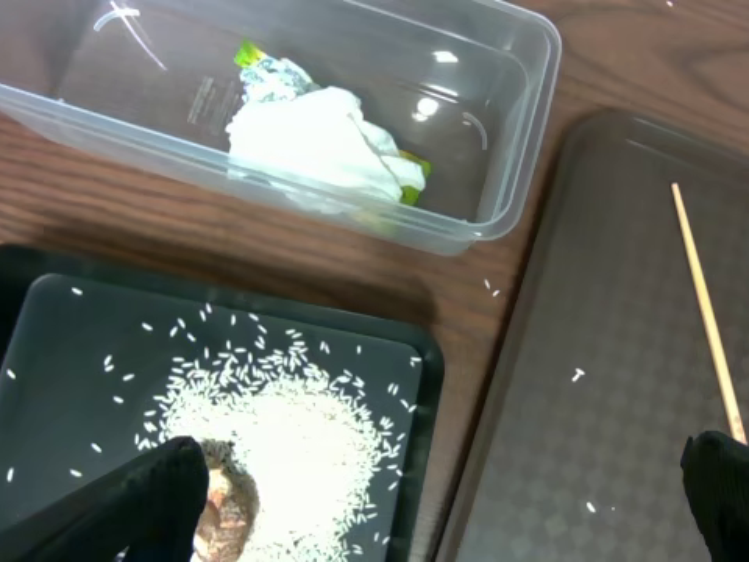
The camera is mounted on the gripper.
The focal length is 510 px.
distance, fingertips to the black tray at (x=31, y=328) = 33 cm.
